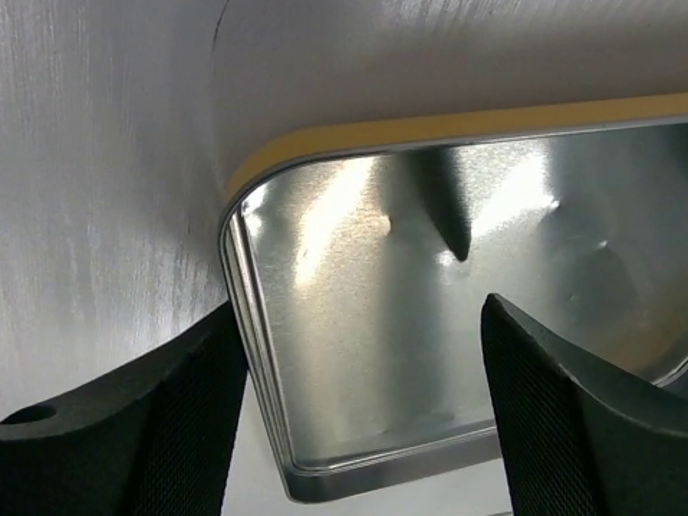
Depth check: which is nearer the camera, the point at (x=244, y=506) or the point at (x=374, y=124)? Answer: the point at (x=374, y=124)
What's the distance from my viewpoint to the point at (x=32, y=418) (millimeters)? Answer: 75 mm
Give the 3D distance separating the point at (x=374, y=124) and the point at (x=286, y=328). Answer in millimeters. Answer: 67 mm
